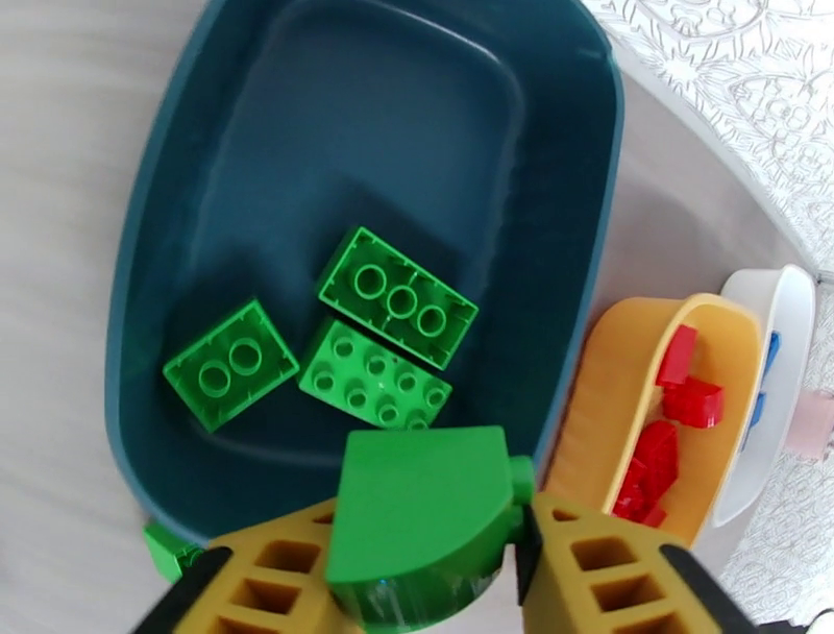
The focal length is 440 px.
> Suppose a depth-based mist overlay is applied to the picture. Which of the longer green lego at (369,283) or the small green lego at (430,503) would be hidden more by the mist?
the longer green lego
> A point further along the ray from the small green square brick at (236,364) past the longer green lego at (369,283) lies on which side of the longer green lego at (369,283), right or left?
right
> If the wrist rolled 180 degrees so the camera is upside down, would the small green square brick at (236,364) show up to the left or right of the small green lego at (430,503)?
right
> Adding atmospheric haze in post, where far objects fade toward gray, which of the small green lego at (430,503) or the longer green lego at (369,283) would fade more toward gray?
the longer green lego
